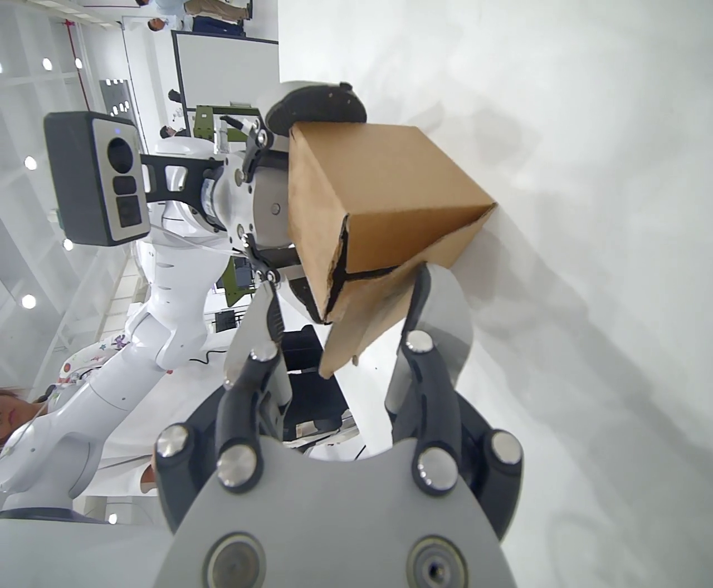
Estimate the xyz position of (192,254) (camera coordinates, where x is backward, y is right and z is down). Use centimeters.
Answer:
(-33.9, -20.4, -3.2)

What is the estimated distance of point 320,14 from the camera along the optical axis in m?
0.254

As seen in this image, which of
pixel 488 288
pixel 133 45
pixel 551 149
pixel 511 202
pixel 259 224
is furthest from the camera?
pixel 133 45

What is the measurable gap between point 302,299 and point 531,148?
14.8 centimetres

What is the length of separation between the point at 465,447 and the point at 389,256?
0.254 ft

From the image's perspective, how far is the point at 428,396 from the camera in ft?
0.227

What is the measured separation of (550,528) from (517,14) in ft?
0.807

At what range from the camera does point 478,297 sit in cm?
14.8

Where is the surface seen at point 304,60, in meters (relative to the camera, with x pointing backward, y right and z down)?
(-0.311, -0.054, -0.268)

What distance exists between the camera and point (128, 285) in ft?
16.802

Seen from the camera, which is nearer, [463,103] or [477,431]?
[477,431]

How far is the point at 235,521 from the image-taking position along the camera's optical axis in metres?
0.047

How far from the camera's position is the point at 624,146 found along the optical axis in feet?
0.255

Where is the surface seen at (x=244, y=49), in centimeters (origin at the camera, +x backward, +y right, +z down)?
(-108.7, -45.2, -100.1)

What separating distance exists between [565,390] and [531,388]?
0.017 metres

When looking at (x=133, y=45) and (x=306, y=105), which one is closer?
(x=306, y=105)

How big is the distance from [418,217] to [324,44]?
0.266 meters

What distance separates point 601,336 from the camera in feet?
0.307

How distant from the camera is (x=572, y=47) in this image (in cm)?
8.4

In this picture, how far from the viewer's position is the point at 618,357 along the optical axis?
0.089 meters

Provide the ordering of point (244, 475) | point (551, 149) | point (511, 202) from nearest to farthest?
point (244, 475), point (551, 149), point (511, 202)

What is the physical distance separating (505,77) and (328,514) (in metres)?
0.166

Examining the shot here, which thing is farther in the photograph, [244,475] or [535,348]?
[535,348]
